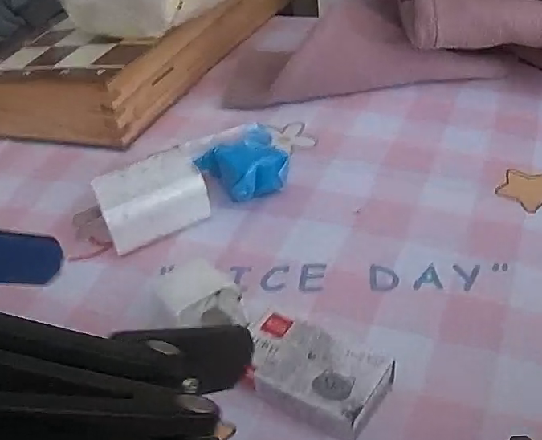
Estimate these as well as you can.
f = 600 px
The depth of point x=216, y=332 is 15.2 cm.
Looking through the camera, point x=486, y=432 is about 18.9 cm away.
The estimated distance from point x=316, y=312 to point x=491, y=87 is 21.6 cm.
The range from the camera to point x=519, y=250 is 25.3 cm.
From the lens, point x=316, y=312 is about 24.2 cm away.
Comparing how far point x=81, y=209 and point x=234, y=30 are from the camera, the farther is point x=234, y=30.
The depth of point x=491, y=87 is 36.7 cm.
